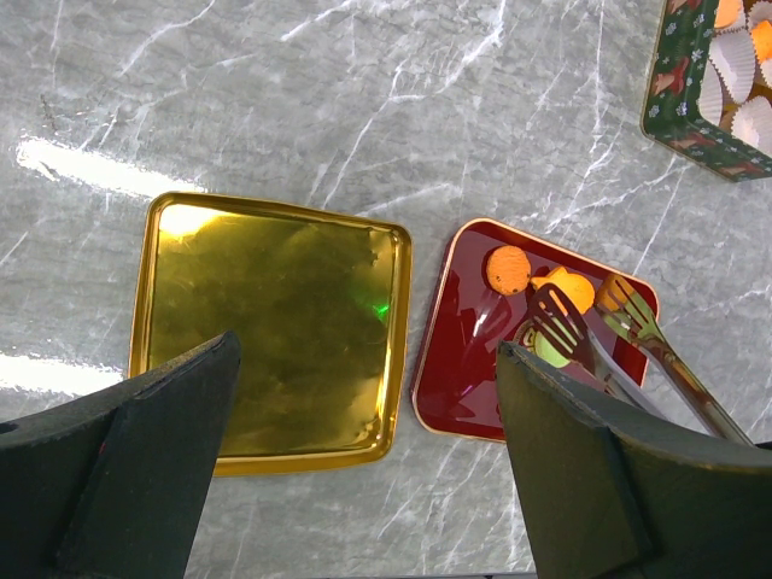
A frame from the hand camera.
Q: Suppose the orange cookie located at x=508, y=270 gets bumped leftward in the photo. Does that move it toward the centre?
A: yes
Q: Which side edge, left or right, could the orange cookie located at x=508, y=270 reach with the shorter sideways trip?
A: right
